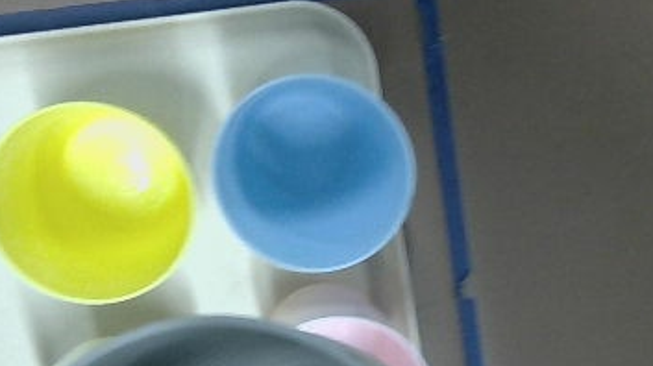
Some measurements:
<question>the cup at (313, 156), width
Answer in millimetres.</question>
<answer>Looks like 80 millimetres.</answer>
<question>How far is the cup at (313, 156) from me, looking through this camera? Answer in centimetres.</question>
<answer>Maybe 37.0 centimetres.</answer>
